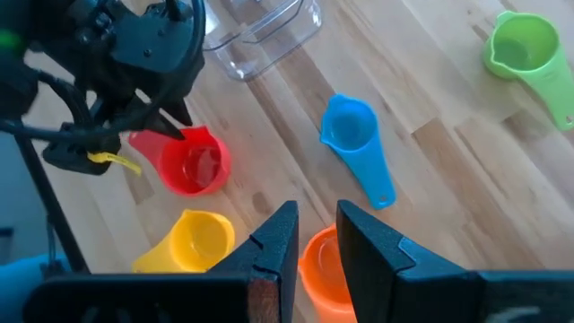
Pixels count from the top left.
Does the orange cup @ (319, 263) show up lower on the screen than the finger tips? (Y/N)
Y

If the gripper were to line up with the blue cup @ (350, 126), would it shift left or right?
right

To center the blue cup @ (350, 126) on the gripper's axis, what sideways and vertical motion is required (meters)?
right by 0.057 meters, down by 0.026 meters

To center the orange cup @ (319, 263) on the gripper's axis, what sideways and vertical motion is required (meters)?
right by 0.018 meters, down by 0.158 meters

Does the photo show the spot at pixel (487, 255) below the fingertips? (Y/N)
Y

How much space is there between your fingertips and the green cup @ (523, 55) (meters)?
roughly 0.364 meters

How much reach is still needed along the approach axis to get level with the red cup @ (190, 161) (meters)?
roughly 0.256 meters

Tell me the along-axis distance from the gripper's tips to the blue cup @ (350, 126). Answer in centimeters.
roughly 24.1 centimeters

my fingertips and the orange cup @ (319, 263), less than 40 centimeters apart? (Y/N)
Y

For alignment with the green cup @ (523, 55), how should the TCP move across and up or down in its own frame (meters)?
right by 0.253 meters, up by 0.055 meters

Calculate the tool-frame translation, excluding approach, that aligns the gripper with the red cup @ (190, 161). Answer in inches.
left by 5.6 inches, down by 2.9 inches

